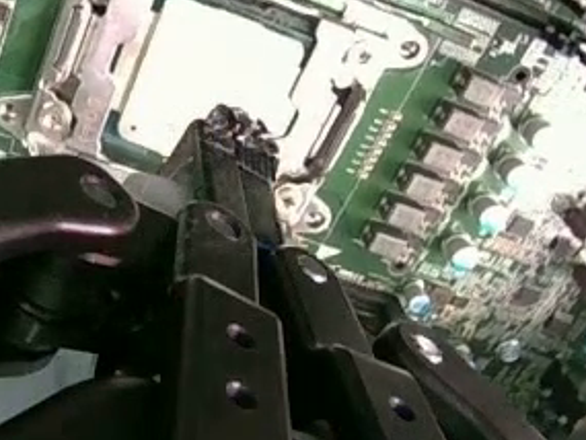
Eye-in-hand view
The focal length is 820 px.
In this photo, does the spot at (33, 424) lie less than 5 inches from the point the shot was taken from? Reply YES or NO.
YES.
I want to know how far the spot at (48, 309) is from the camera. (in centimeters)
Around 10.4 centimeters.
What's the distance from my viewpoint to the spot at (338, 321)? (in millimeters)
Maybe 119 millimeters.
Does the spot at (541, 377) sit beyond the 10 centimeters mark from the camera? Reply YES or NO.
YES.
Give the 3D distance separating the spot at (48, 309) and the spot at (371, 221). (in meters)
About 0.155 meters apart.
